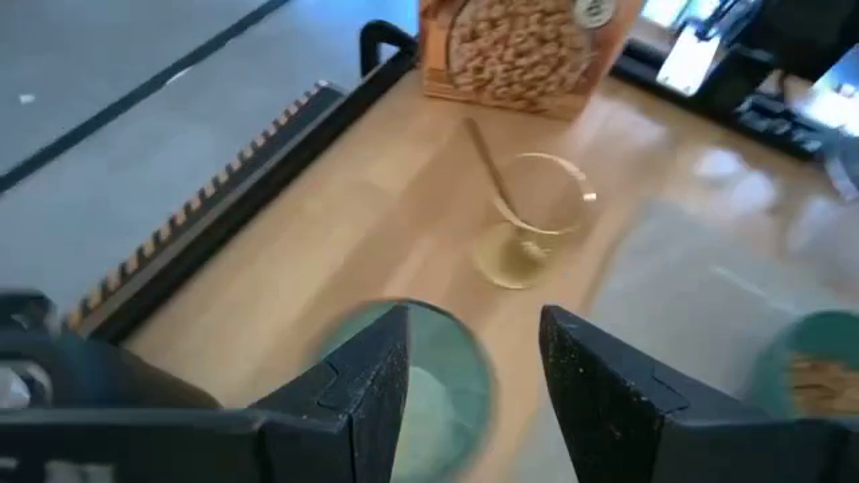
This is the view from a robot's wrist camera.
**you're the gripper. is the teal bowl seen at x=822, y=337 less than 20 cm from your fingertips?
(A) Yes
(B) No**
(B)

